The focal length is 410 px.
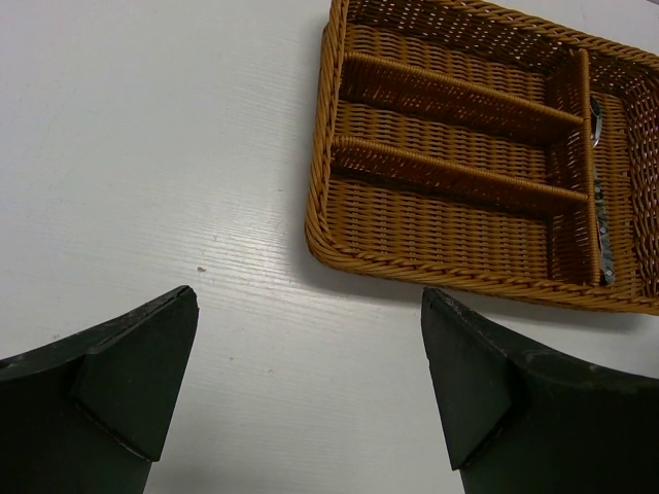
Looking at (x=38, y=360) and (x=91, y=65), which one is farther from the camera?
(x=91, y=65)

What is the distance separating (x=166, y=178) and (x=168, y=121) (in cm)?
5.5

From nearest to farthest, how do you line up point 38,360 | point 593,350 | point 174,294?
point 38,360, point 174,294, point 593,350

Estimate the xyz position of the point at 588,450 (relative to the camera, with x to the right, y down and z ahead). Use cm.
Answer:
(3.9, 2.9, 5.8)

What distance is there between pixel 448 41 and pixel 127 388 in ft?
1.546

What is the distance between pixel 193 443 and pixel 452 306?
0.907ft

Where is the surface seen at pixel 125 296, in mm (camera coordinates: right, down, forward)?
(-160, 38, 328)

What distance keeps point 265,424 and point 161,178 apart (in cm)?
22.8

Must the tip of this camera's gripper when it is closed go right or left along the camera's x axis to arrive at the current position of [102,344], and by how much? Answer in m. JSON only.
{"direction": "left", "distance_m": 0.044}

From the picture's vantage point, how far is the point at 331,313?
36.2 centimetres

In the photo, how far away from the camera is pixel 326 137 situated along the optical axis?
0.332m

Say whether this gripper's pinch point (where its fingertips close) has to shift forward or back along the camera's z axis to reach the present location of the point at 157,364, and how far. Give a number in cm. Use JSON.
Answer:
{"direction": "back", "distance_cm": 3.5}

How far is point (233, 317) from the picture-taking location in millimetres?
343

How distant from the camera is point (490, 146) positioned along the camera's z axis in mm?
433

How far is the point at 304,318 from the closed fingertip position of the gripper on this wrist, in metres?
0.211

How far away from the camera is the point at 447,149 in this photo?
422mm

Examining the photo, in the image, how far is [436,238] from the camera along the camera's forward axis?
0.394 metres

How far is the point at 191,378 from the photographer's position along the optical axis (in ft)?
1.068

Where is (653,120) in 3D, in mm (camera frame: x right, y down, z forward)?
(377, -148, 454)

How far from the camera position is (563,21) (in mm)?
513

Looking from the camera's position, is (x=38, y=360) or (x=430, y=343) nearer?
(x=38, y=360)

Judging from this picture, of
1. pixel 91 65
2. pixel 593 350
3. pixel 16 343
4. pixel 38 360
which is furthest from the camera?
pixel 593 350

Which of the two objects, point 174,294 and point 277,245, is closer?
point 174,294

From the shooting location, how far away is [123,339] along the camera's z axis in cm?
9.5

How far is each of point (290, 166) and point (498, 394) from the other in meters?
0.327

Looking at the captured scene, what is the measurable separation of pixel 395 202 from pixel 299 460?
24.5 centimetres

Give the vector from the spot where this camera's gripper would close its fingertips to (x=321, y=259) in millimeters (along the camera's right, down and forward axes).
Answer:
(5, -9, 197)
